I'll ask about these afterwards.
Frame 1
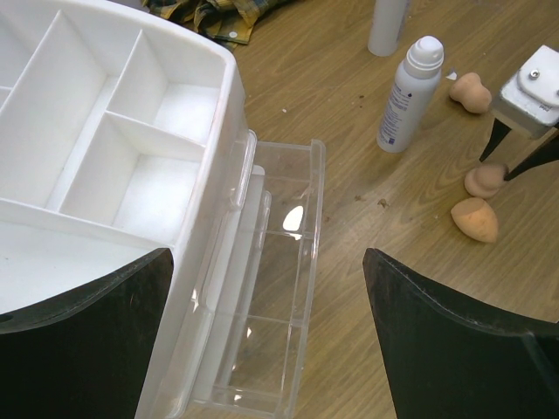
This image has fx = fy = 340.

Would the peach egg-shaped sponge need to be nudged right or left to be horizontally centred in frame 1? left
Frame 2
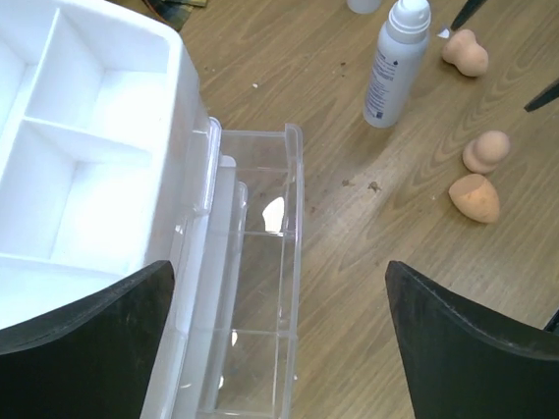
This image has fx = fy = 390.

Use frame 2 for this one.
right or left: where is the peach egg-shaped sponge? right
